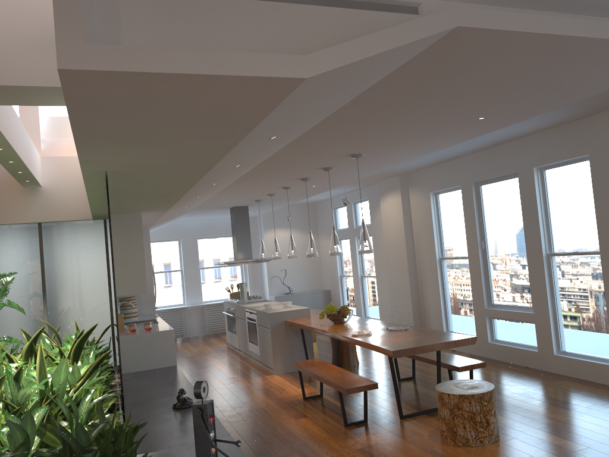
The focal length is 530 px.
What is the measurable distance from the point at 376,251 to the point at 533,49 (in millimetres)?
7065

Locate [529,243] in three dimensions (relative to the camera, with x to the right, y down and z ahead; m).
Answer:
(2.63, 0.18, 6.17)

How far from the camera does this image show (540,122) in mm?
5371

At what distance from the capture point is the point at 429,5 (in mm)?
2422

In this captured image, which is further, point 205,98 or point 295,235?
point 295,235

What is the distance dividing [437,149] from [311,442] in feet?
9.99

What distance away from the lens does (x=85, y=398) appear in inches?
132

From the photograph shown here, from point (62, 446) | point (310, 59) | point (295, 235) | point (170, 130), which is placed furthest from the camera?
point (295, 235)

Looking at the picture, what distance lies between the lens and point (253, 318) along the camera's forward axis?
7928 mm

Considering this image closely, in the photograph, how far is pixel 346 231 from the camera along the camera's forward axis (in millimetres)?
10763

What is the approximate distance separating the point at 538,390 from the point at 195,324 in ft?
25.7

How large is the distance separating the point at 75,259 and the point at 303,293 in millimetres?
5657

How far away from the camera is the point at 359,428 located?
4702 mm

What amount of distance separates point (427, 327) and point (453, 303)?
73 cm

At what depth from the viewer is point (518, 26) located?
243 centimetres

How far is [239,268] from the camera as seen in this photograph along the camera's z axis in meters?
12.1

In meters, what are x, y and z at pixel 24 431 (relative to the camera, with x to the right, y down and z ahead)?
(-1.45, 1.05, 2.73)

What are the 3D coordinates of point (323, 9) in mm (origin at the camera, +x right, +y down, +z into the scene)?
(82, -927, 2230)

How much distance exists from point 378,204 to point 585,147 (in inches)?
172

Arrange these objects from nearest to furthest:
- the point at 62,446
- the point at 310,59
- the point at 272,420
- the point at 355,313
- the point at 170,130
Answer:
the point at 310,59, the point at 170,130, the point at 62,446, the point at 272,420, the point at 355,313

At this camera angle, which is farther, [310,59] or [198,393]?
[198,393]

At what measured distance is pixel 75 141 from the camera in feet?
8.81

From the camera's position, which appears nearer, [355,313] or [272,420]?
[272,420]
